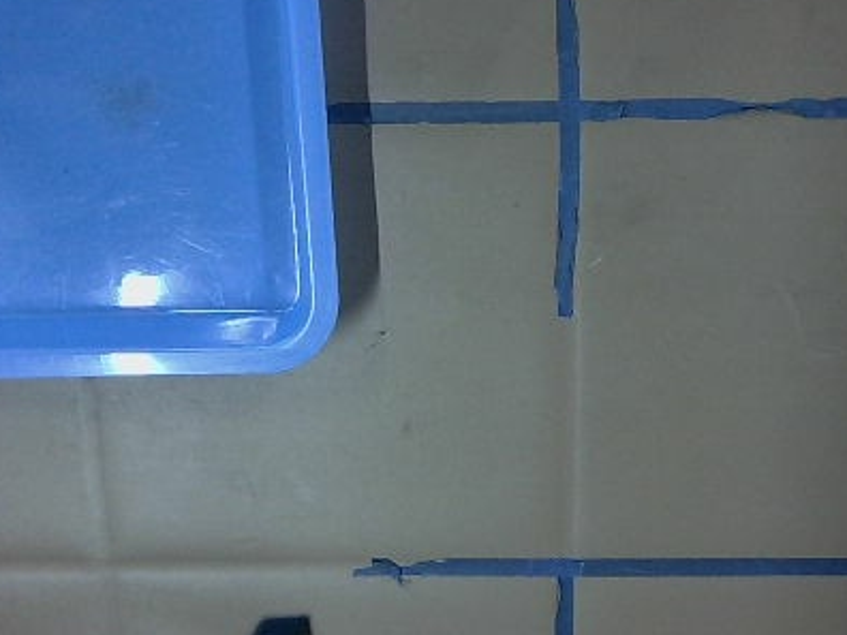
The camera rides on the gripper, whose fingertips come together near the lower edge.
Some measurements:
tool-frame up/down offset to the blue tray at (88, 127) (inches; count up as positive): 3.7
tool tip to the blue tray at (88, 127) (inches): 16.1
